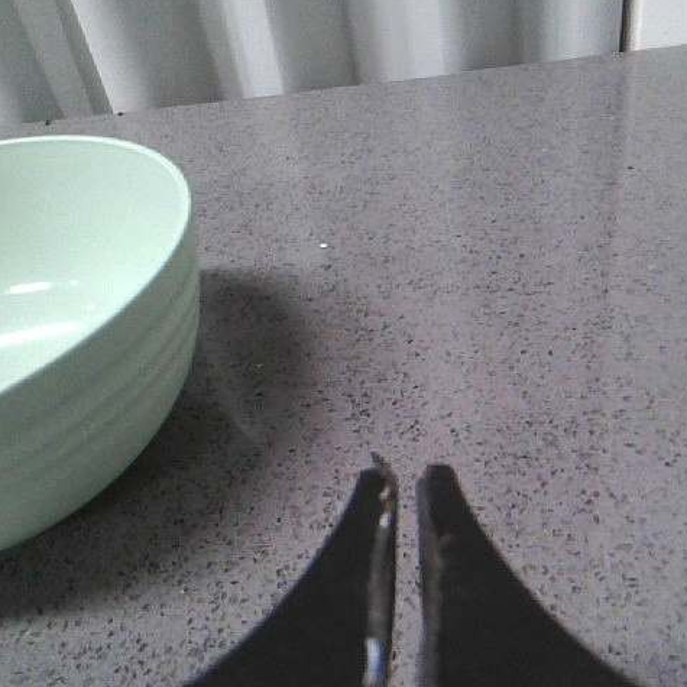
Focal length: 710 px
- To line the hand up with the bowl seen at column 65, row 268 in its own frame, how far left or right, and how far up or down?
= left 0.154 m; down 0.022 m
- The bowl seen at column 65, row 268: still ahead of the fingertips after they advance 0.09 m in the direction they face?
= yes
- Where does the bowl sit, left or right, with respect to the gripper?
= left
